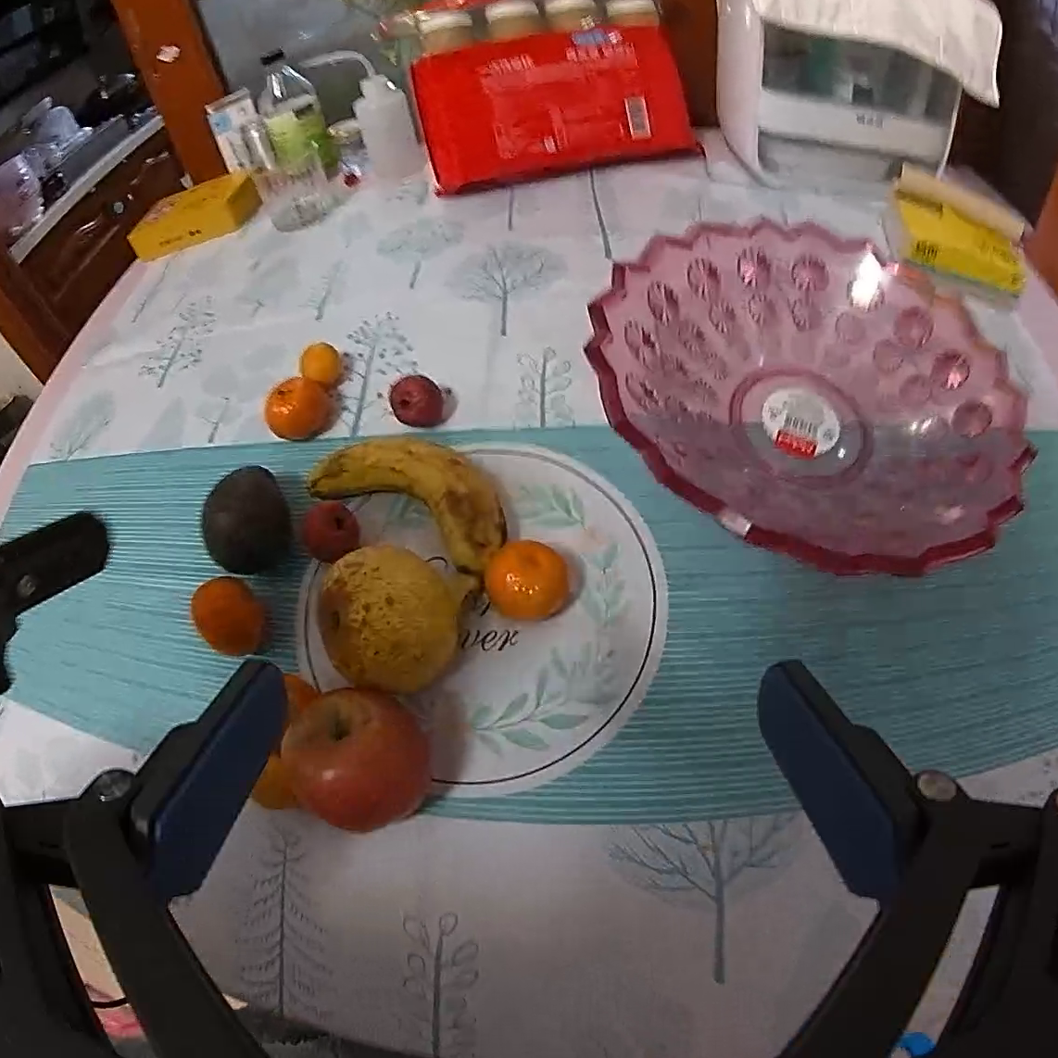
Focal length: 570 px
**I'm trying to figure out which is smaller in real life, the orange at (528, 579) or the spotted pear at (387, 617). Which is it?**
The orange

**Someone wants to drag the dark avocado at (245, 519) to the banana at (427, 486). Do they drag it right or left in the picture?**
Right

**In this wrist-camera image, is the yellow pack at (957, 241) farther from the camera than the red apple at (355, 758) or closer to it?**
Farther

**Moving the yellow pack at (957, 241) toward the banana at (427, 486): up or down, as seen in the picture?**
Down

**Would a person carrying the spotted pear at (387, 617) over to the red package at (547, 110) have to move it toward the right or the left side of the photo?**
Right

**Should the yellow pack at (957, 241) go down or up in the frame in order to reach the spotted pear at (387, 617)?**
Down

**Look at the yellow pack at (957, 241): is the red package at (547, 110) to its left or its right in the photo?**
Left

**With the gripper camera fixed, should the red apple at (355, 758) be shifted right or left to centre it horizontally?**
Right

